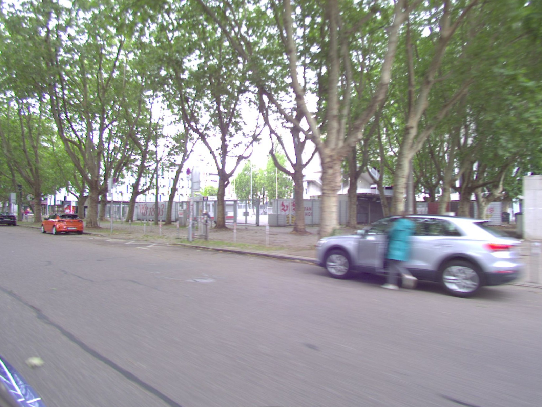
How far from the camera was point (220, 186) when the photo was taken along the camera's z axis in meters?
27.6

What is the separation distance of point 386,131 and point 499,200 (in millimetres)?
15162

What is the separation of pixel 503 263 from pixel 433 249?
1173 mm

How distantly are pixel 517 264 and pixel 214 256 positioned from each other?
30.4 ft

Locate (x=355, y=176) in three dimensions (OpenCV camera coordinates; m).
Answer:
(17.86, -5.50, 71.27)

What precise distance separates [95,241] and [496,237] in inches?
716

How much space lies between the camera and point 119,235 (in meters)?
22.8

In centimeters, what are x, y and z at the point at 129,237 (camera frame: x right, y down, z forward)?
(-888, 209, 2130)

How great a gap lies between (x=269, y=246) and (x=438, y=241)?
9.89 meters

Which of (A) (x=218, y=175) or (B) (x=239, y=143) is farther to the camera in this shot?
(B) (x=239, y=143)

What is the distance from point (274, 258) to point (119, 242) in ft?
33.9

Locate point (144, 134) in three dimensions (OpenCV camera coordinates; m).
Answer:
(-15.98, -8.50, 42.86)

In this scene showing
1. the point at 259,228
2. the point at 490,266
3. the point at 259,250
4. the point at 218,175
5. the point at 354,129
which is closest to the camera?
the point at 490,266

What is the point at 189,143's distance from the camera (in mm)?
37359

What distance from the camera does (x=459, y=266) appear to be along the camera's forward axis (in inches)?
254

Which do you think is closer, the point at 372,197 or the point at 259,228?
the point at 259,228

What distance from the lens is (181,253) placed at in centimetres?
1345

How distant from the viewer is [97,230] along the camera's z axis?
27.3m

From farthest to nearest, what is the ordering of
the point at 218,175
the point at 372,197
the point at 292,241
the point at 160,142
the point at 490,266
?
1. the point at 160,142
2. the point at 372,197
3. the point at 218,175
4. the point at 292,241
5. the point at 490,266

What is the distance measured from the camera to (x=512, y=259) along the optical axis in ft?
19.9

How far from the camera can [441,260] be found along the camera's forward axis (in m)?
6.56

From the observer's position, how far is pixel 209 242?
17694mm

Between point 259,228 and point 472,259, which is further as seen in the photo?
point 259,228
